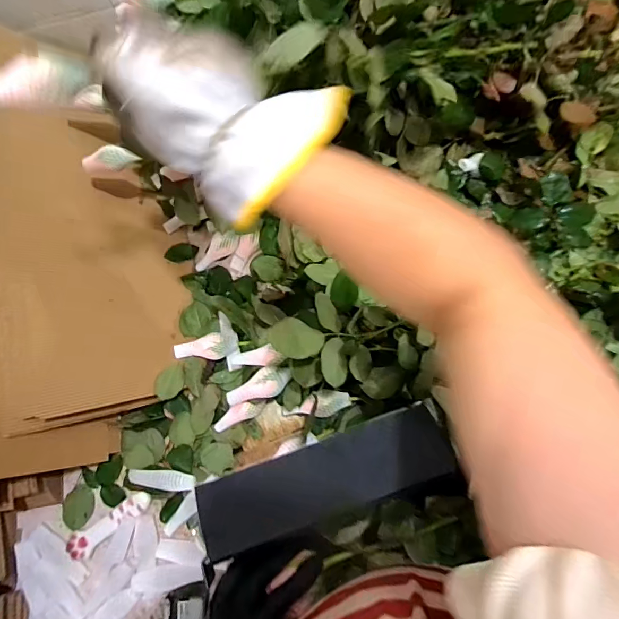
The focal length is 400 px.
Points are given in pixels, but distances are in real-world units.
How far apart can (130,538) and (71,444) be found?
0.455ft

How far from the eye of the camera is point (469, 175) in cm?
56.9

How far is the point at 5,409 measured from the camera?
1.403 feet

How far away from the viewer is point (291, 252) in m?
0.56

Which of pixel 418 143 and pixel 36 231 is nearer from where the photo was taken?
pixel 36 231

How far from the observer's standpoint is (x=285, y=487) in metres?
0.34

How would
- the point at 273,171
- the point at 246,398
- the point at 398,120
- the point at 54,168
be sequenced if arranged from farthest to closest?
the point at 54,168 > the point at 398,120 > the point at 246,398 > the point at 273,171

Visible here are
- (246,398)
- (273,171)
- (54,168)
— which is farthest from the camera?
(54,168)

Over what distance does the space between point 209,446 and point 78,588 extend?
8.91 inches

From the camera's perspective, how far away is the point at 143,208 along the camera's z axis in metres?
0.59

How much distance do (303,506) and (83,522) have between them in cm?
36.2

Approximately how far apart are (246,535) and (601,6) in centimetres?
98.2

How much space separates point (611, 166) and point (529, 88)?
0.664 feet

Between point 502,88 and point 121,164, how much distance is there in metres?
0.52

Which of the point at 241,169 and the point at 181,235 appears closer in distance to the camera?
the point at 241,169

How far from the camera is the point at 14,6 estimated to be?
57.7 centimetres

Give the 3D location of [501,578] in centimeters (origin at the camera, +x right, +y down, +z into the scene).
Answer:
(7.1, 10.0, 14.7)

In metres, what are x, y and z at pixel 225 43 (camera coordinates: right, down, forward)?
(-0.058, -0.184, 0.274)

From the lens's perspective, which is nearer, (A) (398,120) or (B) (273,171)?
(B) (273,171)

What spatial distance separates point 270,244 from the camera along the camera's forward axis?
579mm

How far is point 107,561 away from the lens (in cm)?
48.9

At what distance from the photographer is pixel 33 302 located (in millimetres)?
465

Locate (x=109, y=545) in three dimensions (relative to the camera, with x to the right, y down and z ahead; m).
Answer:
(-0.249, 0.294, 0.493)
